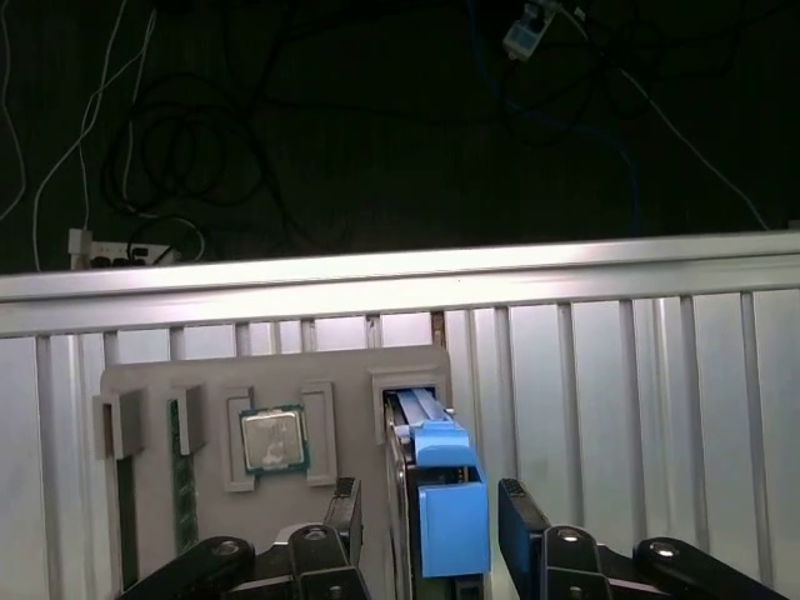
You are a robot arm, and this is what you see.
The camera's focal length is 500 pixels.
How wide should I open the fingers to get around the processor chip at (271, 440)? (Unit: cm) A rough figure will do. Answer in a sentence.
From the image, the width of the processor chip at (271, 440) is estimated at 3 cm.
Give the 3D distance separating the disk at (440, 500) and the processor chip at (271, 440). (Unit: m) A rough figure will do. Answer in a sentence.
In the real scene, the disk at (440, 500) and the processor chip at (271, 440) are separated by 0.16 m, point to point.
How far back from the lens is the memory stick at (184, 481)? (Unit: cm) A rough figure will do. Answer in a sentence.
Looking through the camera, the memory stick at (184, 481) is about 27 cm away.
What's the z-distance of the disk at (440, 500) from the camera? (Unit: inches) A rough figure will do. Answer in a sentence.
The distance from the camera to the disk at (440, 500) is 6 in.
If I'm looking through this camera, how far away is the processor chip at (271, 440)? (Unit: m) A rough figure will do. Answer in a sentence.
The depth of the processor chip at (271, 440) is 0.28 m.
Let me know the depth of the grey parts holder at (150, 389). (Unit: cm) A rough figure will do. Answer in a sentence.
The grey parts holder at (150, 389) sits 29 cm from the camera.
